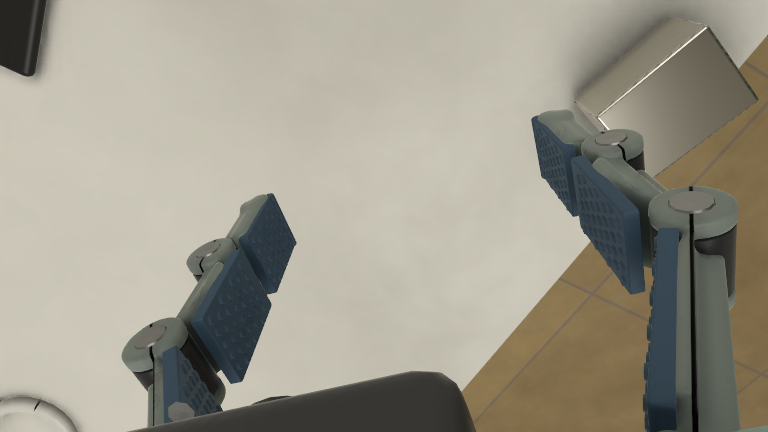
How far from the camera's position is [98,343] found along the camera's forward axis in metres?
0.36

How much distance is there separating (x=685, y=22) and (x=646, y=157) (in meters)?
0.07

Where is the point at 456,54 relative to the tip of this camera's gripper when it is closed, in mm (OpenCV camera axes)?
(31, -81, 84)

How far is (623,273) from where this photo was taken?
0.385ft

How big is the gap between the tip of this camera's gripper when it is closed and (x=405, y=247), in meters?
0.14

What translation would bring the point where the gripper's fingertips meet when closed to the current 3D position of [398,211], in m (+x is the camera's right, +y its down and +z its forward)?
(0.001, 0.002, 0.130)

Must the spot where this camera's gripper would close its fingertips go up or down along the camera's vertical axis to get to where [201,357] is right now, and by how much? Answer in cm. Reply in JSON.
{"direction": "down", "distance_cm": 4.3}

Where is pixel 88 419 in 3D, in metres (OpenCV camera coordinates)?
(-0.247, 0.170, 0.403)

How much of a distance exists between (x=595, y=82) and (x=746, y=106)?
0.226ft

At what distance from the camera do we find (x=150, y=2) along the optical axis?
0.25 m

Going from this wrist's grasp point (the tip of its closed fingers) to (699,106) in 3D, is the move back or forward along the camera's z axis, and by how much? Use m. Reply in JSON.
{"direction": "forward", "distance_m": 0.059}

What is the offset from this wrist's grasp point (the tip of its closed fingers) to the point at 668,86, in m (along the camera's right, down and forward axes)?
(0.126, -0.056, 0.055)

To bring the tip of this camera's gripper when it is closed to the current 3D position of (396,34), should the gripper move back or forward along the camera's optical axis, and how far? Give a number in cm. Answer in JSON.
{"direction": "forward", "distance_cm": 7.9}

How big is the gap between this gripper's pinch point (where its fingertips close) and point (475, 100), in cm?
12.0

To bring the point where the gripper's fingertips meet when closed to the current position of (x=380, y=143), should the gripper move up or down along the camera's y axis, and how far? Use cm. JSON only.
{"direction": "up", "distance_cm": 3.7}

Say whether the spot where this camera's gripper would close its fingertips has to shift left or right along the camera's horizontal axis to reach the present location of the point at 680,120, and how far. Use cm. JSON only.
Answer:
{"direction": "right", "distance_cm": 13.7}

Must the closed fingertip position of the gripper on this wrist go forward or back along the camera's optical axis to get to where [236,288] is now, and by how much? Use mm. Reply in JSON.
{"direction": "back", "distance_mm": 29}

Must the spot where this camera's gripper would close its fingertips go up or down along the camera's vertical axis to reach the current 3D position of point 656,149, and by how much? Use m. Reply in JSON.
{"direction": "up", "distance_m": 0.028}

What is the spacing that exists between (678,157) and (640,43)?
62 mm

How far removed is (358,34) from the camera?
0.826 ft
